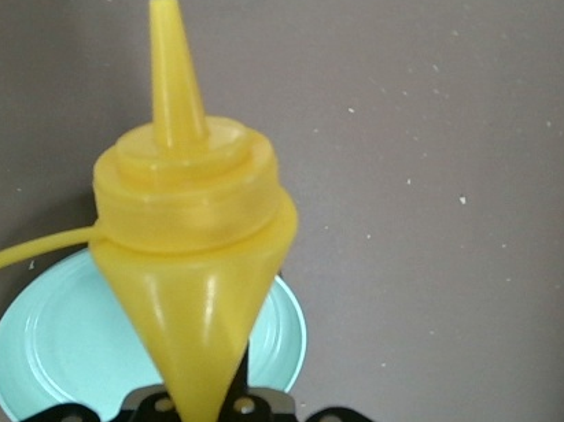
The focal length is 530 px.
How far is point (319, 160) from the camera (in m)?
0.326
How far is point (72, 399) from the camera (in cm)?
36.3
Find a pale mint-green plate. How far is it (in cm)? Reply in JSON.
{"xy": [65, 345], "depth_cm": 34.2}
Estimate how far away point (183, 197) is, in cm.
9.5
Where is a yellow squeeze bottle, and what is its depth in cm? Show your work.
Location: (195, 225)
Edges: (98, 220), (275, 275)
Span in the image = √((275 − 98)² + (275 − 220)²) = 185 px
Physical span ≈ 3.5 cm
Distance = focal length × physical span / span in the image = 530 × 3.5 / 185 = 10.0 cm
